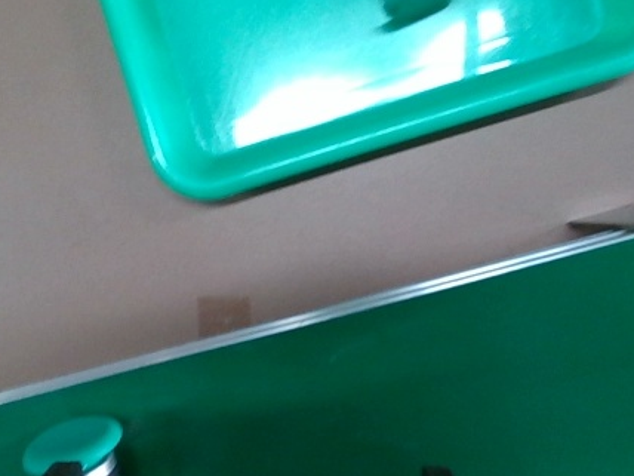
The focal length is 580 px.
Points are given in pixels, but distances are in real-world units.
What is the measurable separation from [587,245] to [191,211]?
0.192 meters

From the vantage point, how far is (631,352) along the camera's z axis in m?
0.233

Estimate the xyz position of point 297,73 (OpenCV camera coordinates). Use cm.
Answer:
(-1.1, -8.4, 30.0)

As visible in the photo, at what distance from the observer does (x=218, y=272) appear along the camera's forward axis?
309 mm

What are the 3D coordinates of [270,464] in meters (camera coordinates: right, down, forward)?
(-0.020, 0.099, 0.242)

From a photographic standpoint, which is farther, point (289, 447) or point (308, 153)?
point (308, 153)

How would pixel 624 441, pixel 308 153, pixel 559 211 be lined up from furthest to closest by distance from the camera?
pixel 559 211
pixel 308 153
pixel 624 441

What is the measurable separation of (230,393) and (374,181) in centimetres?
13.2

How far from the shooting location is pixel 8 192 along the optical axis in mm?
312

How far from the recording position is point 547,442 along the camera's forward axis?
0.778 feet

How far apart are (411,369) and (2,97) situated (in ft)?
0.845

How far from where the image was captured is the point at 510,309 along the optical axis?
23.3 cm

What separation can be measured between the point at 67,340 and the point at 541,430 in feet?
0.817

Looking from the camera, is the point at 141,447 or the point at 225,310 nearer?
the point at 141,447

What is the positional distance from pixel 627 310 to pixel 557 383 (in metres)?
0.040

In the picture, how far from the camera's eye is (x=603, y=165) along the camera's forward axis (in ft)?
0.973

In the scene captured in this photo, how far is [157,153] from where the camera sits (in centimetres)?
28.2

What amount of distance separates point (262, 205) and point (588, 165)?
168 mm

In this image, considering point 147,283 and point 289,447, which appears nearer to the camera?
point 289,447

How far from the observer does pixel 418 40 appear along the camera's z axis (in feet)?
0.972

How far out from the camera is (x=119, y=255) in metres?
0.311

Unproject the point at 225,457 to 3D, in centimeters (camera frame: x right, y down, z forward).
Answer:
(-4.0, 9.6, 24.3)

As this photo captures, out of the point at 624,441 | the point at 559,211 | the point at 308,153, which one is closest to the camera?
the point at 624,441
